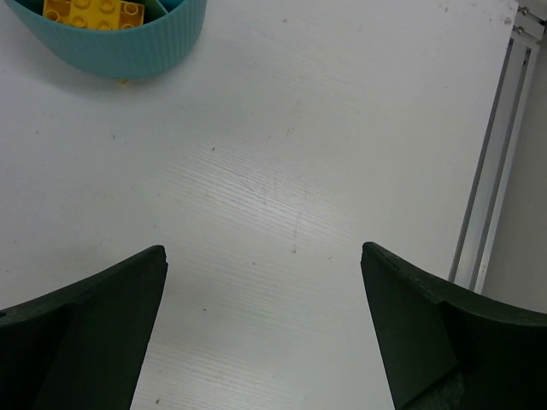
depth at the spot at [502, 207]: 416 mm
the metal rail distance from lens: 414 mm
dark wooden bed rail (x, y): Dark wooden bed rail not found
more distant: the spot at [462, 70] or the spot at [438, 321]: The spot at [462, 70]
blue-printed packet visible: No
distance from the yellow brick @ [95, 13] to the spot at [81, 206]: 150 mm
